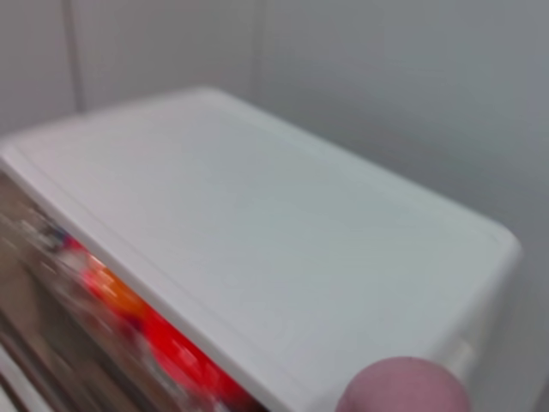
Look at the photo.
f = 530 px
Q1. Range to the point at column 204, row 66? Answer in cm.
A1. ~72.0 centimetres.

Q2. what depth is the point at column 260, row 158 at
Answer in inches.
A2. ~19.8 inches.

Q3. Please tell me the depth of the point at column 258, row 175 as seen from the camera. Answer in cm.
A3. ~48.5 centimetres.

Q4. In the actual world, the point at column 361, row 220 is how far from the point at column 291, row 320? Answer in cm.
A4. ~12.5 centimetres.

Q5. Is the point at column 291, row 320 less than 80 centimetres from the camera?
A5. Yes.

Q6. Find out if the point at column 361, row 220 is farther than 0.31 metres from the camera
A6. Yes.

